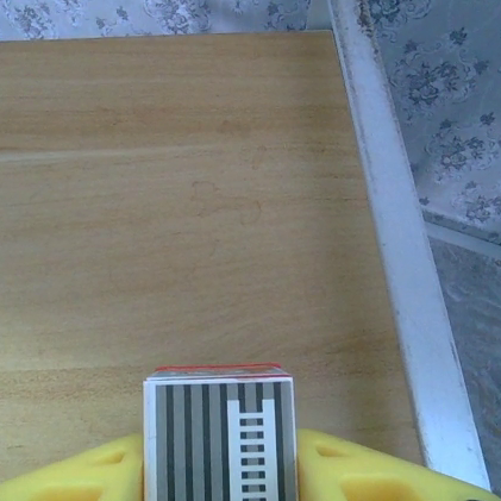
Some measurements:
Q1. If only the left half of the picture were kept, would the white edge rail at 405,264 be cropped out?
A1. yes

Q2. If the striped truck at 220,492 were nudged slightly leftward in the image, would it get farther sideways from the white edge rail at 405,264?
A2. yes

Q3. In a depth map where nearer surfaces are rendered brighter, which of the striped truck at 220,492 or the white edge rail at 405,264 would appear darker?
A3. the white edge rail

